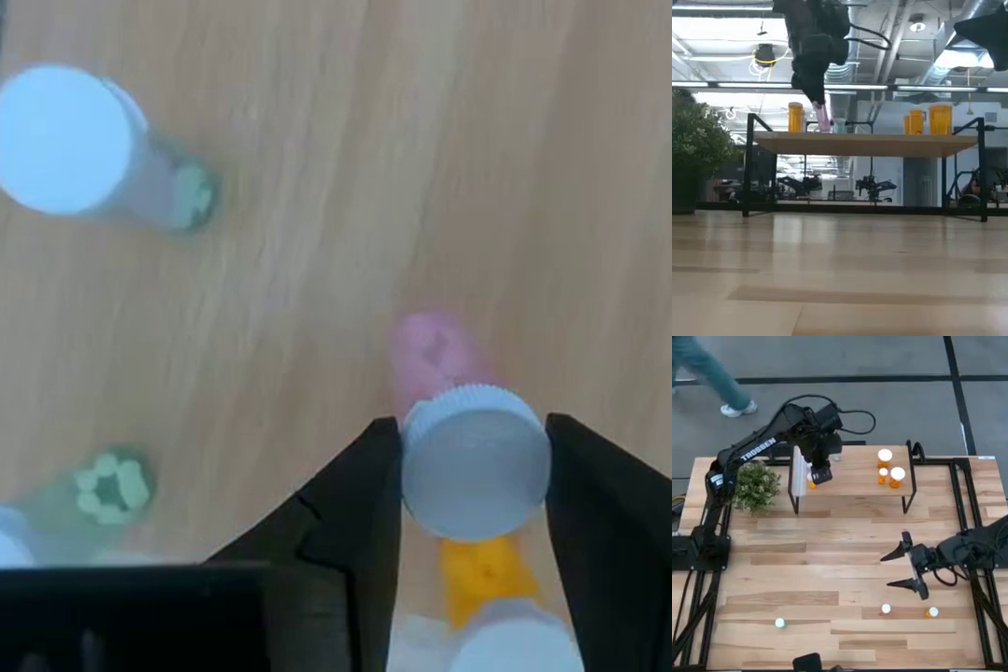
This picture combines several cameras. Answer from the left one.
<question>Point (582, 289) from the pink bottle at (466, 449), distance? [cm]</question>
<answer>Best guess: 9.1 centimetres.</answer>
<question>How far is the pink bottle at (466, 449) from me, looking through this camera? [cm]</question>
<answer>Close to 9.1 centimetres.</answer>
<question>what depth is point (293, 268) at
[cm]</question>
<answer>About 16.6 centimetres.</answer>
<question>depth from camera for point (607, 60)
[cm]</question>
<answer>15.6 centimetres, roughly.</answer>
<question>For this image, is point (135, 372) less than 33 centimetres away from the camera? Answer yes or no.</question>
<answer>Yes.</answer>
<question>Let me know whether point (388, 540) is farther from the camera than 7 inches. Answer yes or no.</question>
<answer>No.</answer>
